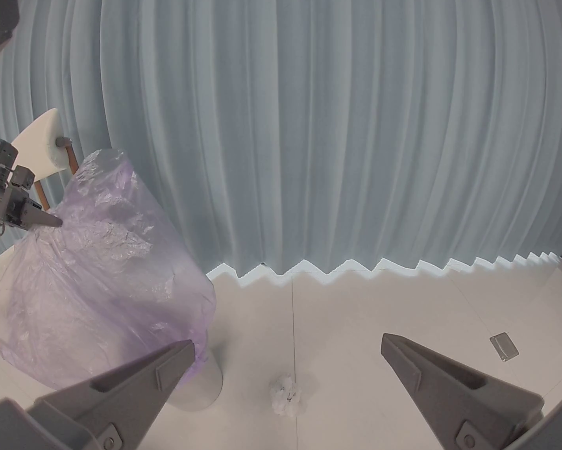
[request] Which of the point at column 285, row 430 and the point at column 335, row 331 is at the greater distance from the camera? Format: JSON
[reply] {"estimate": "point at column 335, row 331"}
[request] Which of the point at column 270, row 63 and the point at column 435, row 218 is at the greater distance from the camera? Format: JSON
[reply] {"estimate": "point at column 435, row 218"}
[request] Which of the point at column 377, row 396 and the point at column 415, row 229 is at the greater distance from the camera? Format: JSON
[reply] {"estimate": "point at column 415, row 229"}
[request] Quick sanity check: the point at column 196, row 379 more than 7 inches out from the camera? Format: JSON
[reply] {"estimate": true}
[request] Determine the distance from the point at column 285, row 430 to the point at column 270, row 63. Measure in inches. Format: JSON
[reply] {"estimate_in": 39}
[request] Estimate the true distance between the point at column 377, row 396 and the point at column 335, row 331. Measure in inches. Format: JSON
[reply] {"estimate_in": 10}
